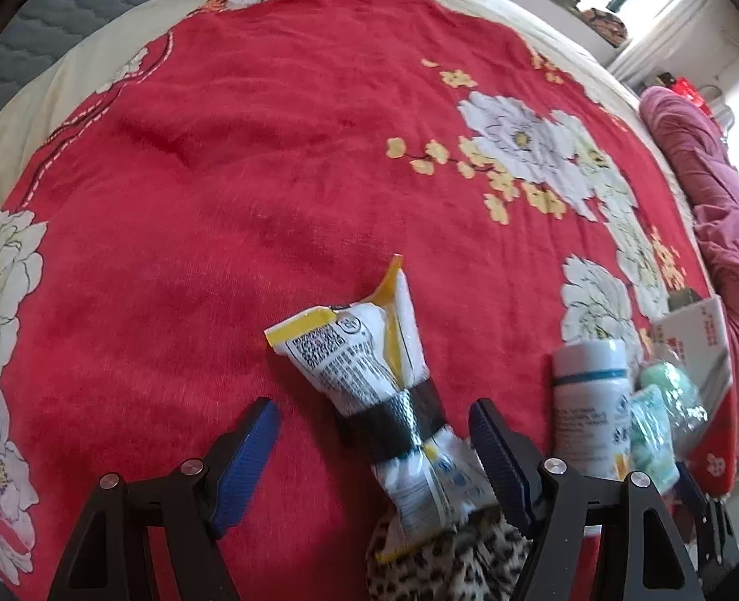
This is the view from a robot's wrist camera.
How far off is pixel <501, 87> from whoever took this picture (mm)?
roughly 284 millimetres
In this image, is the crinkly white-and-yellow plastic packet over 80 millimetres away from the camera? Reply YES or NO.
YES
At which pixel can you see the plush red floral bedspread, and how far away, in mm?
<230, 173>, 146 millimetres
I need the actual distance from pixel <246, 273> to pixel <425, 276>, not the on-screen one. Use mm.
roughly 82 millimetres
